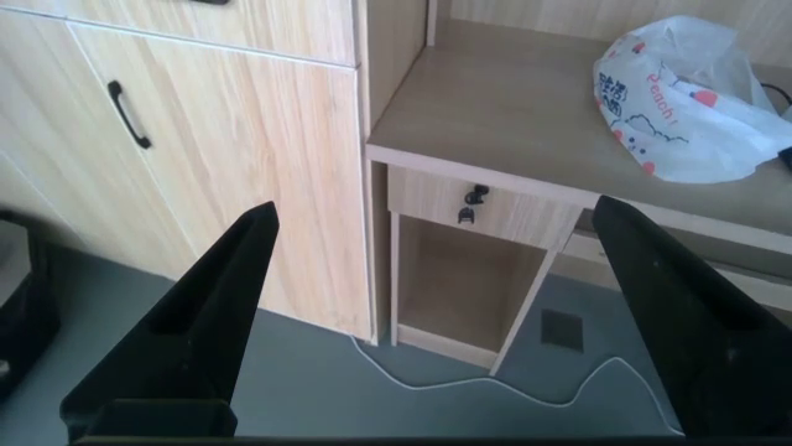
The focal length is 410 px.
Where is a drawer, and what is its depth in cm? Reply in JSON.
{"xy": [532, 221], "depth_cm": 57.6}
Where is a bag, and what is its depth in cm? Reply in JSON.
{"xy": [697, 124], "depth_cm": 48.1}
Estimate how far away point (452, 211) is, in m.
0.602
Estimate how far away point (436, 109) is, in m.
0.602
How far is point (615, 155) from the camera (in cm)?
54.6
